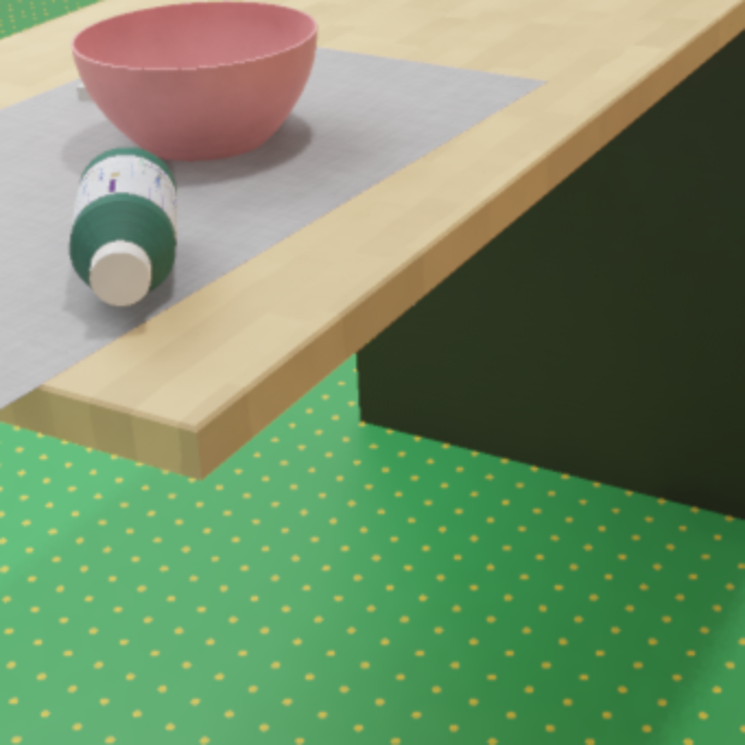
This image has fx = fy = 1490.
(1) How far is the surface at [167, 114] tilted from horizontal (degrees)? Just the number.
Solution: 67
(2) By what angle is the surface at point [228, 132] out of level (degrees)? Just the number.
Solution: 55
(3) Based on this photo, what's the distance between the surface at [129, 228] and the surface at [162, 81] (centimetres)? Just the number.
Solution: 18.3
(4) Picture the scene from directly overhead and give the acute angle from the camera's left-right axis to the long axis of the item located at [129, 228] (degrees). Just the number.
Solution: 83
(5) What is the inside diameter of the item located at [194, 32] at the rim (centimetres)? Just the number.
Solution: 15.9
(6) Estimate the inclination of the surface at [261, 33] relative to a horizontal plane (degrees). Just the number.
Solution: 74
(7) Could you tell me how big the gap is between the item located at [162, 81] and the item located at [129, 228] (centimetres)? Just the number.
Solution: 8.5
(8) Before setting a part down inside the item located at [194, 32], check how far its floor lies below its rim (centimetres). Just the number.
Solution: 6.8
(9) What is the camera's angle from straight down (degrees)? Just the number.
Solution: 61
